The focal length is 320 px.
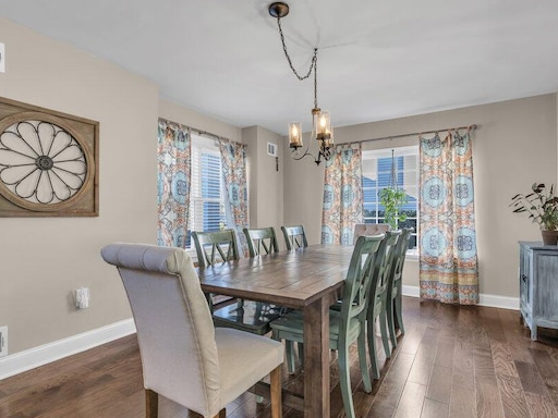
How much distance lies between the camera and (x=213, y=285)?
167cm

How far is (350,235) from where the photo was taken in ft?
16.0

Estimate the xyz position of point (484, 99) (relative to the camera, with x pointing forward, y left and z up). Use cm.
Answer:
(396, -243, 130)

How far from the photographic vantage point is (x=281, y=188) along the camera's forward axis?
18.1ft

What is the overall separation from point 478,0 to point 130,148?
3011 millimetres

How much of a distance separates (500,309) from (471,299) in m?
0.31

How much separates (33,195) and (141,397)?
1.69m

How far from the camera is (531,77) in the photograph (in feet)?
11.0

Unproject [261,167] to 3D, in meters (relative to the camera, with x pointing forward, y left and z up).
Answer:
(5.04, 0.29, 0.65)

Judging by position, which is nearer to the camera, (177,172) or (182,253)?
(182,253)

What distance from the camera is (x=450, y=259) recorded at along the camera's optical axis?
416cm

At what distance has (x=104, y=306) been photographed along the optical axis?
286cm

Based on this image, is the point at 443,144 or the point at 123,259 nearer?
the point at 123,259

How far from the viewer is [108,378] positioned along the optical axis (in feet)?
7.27

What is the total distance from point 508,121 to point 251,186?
341 centimetres

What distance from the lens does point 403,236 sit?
2.79 m

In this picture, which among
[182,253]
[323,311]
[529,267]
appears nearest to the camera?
[182,253]

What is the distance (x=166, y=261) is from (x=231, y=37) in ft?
6.88

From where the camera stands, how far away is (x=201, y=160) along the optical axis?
14.4 ft

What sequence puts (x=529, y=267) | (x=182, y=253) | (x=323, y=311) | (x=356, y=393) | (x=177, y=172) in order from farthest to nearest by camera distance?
(x=177, y=172), (x=529, y=267), (x=356, y=393), (x=323, y=311), (x=182, y=253)

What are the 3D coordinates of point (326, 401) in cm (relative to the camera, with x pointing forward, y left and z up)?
(158, -23, -95)

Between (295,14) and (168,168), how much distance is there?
221cm

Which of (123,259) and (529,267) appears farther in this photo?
(529,267)
